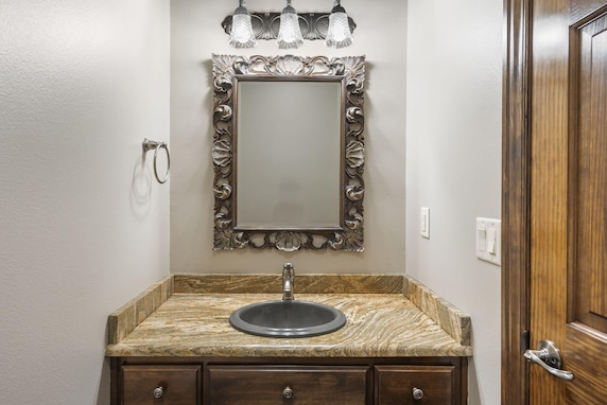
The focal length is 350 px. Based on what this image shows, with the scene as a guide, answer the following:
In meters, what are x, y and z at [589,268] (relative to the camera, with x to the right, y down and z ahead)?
(0.57, 0.13, 0.73)

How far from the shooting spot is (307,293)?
1675 millimetres

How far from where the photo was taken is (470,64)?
3.68ft

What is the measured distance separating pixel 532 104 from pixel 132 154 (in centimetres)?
123

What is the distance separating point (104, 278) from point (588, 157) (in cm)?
126

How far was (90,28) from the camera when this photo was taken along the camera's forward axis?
95 centimetres

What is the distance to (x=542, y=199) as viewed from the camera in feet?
2.75

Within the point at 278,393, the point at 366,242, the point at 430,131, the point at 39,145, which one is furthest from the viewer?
the point at 366,242

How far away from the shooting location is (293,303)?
5.05ft

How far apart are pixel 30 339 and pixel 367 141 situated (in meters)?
1.43

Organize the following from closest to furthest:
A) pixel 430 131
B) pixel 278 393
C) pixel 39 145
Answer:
pixel 39 145 < pixel 278 393 < pixel 430 131

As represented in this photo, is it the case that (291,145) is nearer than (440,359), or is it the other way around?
(440,359)

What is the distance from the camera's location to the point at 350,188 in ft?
5.52

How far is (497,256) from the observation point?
3.24 feet

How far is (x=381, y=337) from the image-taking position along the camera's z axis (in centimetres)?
120

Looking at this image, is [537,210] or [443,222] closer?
[537,210]

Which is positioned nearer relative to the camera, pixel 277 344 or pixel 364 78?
pixel 277 344

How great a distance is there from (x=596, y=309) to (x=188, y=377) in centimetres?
109

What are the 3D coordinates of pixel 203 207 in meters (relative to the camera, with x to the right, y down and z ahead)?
(-0.48, 0.02, 1.68)

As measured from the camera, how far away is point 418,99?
5.11ft

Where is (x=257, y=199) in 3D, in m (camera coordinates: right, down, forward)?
(-0.22, -0.01, 1.68)

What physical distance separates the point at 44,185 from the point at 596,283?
117 centimetres

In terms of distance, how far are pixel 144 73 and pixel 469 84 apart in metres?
1.18
